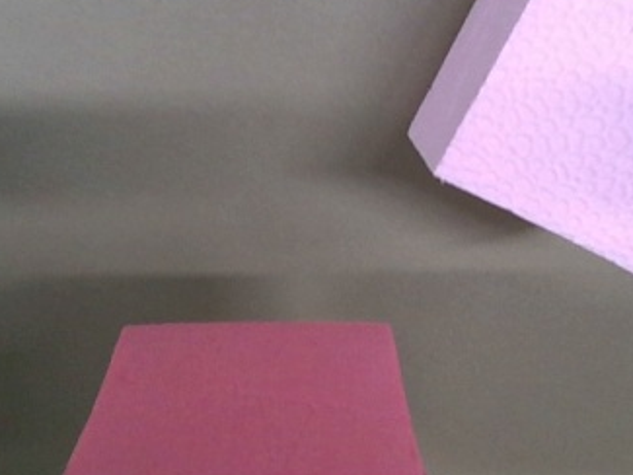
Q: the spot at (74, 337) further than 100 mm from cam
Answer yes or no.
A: Yes.
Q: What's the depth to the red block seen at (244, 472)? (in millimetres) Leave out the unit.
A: 120
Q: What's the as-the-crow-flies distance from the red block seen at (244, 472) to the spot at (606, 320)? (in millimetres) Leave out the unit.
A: 171
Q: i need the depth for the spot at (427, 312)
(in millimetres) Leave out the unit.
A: 252
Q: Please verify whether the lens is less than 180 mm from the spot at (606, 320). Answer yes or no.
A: No.
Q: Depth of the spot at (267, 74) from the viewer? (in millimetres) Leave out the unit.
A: 229
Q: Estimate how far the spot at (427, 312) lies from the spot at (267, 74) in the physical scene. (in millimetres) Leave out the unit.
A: 94
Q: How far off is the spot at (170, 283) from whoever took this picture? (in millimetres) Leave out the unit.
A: 249
